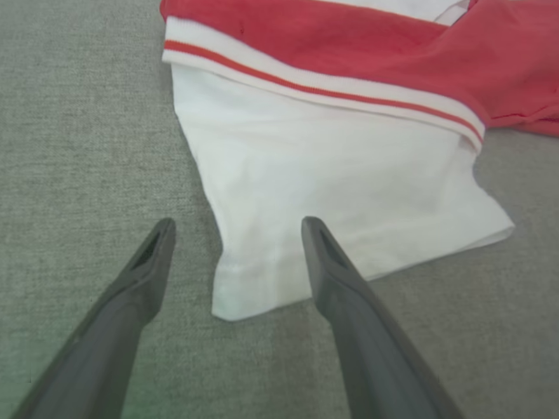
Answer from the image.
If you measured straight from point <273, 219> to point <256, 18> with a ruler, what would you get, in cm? ~9.7 cm
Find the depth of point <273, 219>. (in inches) 4.7 in or so.
